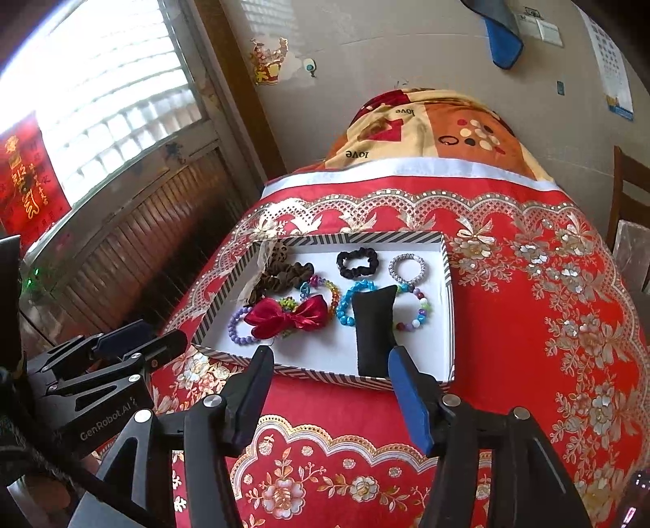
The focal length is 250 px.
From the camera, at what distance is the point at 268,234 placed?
52.4 cm

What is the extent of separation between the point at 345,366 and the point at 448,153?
18.20 inches

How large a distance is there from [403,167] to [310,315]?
0.355 meters

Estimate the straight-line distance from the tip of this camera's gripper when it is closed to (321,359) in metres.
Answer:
0.166

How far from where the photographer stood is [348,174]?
50.8 cm

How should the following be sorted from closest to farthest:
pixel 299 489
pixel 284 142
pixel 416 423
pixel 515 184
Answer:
pixel 416 423
pixel 299 489
pixel 515 184
pixel 284 142

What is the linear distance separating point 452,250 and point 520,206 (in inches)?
7.40

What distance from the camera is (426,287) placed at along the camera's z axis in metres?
0.317

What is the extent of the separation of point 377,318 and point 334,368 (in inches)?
2.95

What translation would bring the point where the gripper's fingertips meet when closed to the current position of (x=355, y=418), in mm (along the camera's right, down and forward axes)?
(28, 95, 101)

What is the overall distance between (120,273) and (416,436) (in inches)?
23.82

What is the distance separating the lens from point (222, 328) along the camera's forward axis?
0.357 meters

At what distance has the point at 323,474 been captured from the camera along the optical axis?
0.641 ft

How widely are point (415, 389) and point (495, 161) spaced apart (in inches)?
21.00

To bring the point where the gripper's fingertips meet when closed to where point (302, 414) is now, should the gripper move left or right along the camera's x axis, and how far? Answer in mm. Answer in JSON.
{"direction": "left", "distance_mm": 28}

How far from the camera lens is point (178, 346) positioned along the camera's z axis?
15.1cm

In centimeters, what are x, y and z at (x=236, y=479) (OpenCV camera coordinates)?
(-10.0, 21.0, 20.4)

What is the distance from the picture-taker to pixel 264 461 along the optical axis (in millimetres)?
216

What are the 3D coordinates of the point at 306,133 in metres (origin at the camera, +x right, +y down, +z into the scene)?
(-0.074, -0.547, 0.759)

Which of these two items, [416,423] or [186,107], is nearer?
[416,423]

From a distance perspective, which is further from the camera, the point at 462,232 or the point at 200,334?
the point at 462,232

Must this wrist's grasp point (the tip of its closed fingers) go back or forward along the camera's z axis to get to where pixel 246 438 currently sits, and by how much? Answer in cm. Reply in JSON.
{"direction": "back", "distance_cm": 5.9}

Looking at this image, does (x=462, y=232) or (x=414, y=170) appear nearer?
(x=462, y=232)

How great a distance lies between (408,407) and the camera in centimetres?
8.6

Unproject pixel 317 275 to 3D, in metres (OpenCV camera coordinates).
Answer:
(-0.015, -0.021, 0.389)

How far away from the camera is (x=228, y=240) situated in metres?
0.554

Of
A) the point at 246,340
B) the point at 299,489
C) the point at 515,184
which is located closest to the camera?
the point at 299,489
